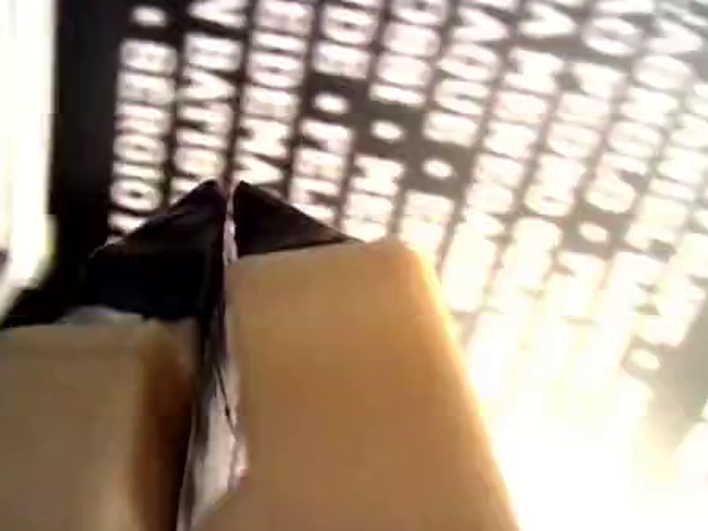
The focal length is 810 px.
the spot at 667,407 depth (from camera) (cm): 72
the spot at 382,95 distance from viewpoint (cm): 59
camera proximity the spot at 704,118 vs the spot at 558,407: spot at 704,118
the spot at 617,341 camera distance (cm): 68
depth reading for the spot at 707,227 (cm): 63
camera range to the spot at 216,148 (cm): 62
